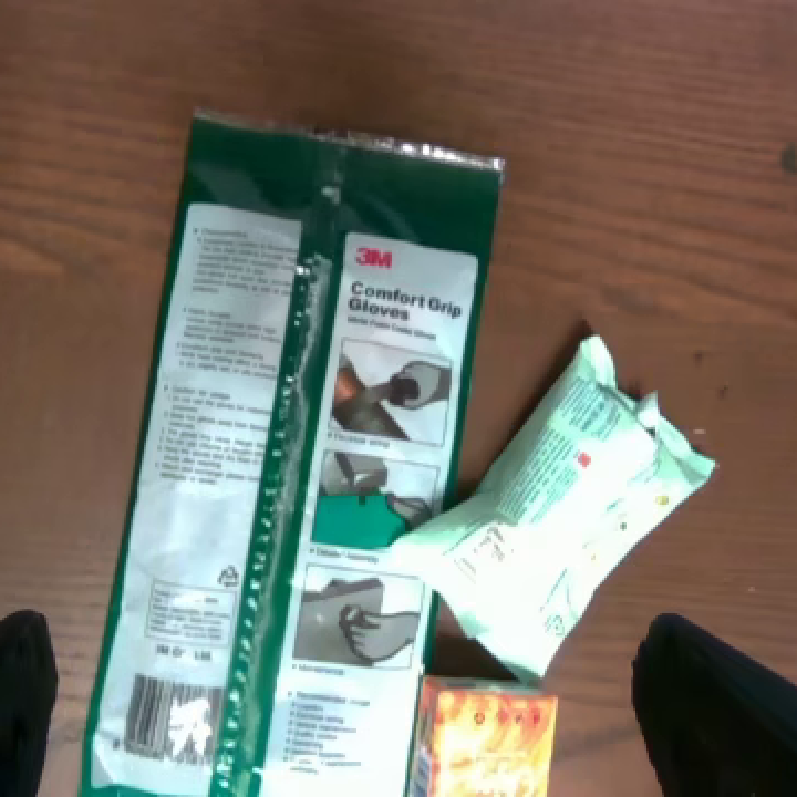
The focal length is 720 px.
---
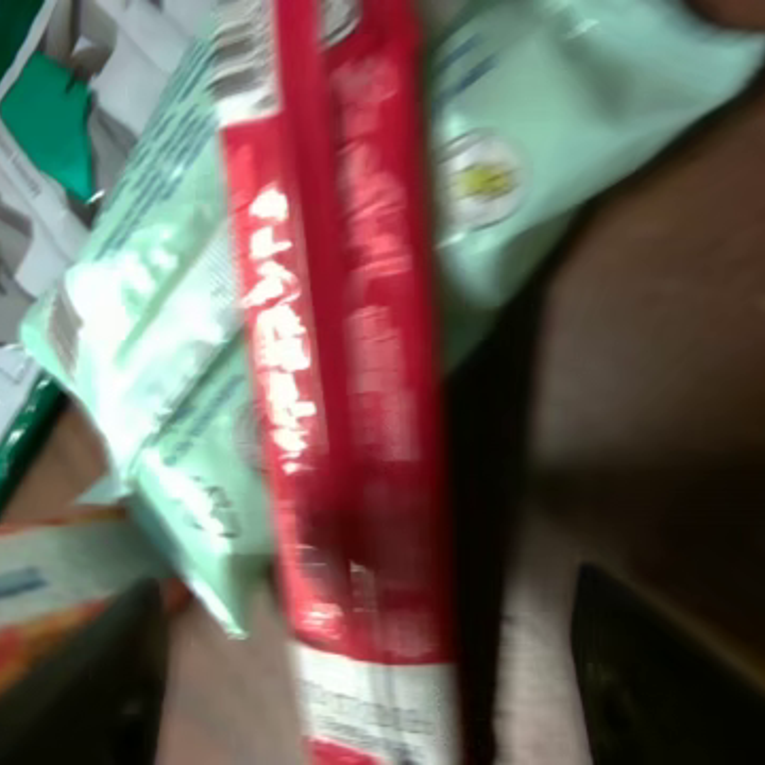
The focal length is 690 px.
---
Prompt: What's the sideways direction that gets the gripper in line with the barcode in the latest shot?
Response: left

